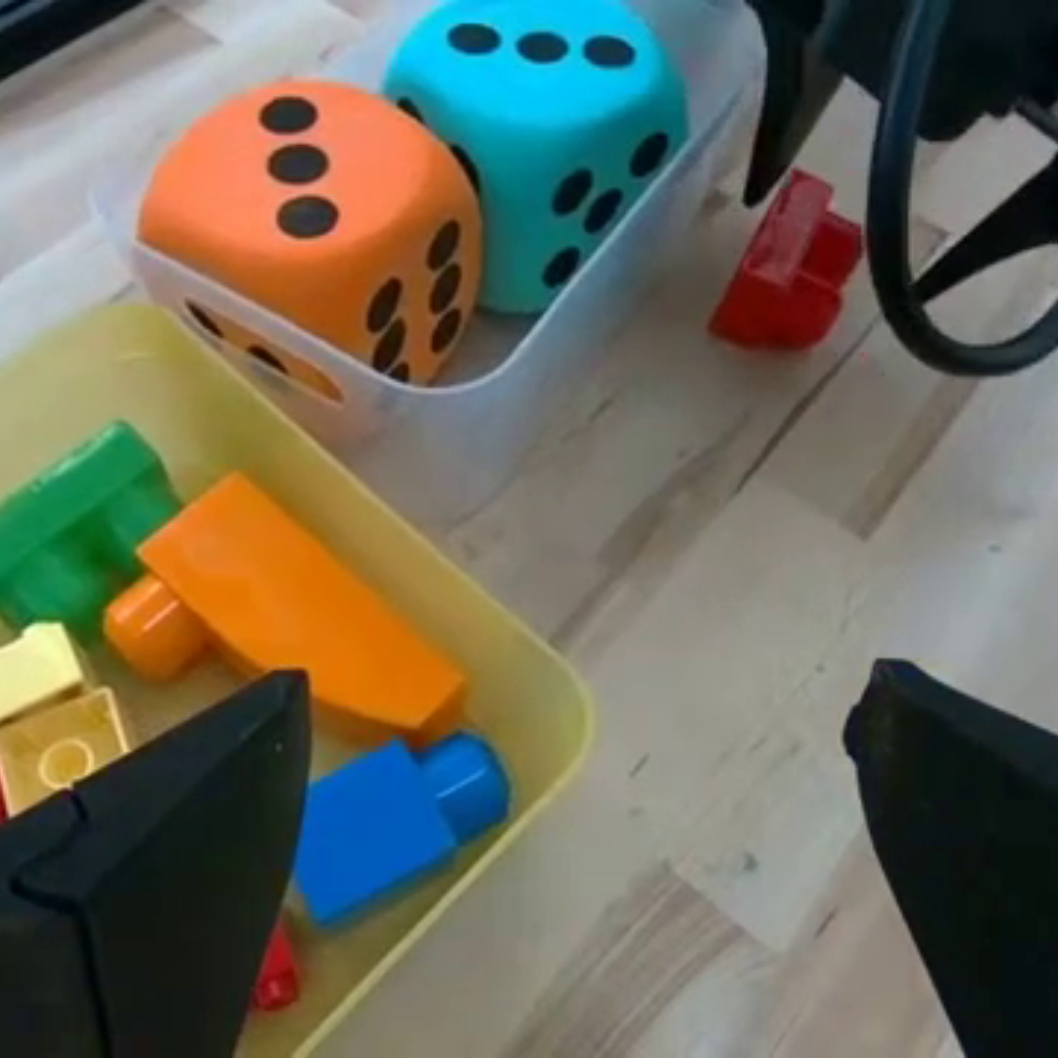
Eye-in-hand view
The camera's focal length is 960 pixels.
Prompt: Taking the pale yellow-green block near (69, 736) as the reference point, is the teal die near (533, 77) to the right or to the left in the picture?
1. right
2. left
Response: 1.

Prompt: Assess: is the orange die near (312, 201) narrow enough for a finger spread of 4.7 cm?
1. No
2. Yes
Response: 1.

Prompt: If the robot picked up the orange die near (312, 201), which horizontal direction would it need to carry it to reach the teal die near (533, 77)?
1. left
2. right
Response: 2.

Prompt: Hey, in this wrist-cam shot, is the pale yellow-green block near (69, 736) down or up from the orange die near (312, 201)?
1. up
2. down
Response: 2.

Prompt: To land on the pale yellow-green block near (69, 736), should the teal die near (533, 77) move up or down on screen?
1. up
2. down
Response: 2.

